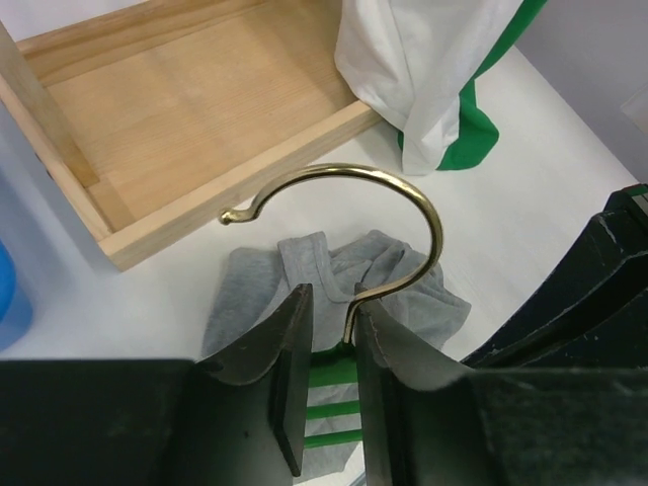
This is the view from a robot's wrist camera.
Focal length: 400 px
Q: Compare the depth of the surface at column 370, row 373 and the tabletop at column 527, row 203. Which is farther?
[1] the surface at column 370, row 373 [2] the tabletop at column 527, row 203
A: 2
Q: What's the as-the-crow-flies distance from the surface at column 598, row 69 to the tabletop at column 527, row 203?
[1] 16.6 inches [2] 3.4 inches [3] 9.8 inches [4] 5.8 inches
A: 3
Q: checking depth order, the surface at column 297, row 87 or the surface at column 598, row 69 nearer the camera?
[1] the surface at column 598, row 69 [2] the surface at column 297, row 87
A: 2
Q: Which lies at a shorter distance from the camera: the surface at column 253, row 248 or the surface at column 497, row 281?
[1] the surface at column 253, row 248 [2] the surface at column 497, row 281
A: 1
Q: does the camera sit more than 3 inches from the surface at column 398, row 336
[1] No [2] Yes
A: 2
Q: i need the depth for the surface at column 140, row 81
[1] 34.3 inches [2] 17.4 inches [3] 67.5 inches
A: 2
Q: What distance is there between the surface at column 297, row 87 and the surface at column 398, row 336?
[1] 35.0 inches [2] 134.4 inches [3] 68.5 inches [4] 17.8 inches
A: 4
